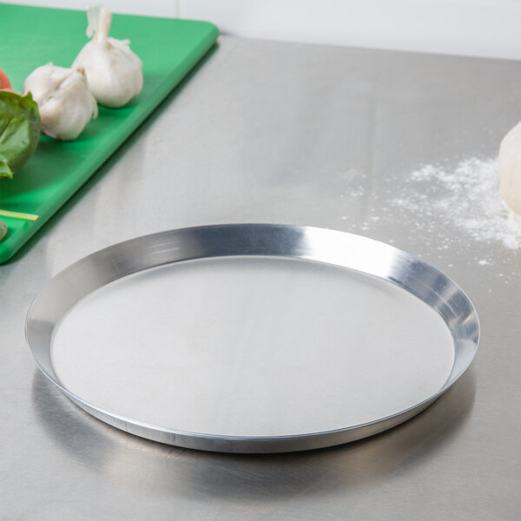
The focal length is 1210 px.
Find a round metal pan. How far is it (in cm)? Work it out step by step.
Pixel: (252, 335)
Edge pixels: (26, 335), (478, 339)
Apparent span = √((478 - 26)² + (339 - 335)²) = 452 px
Real span ≈ 27.8 cm
Depth = focal length · real span / apparent span = 1210 · 27.8 / 452 = 74.4 cm
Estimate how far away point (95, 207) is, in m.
0.903
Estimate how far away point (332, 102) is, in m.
1.093
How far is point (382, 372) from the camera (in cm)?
71.1
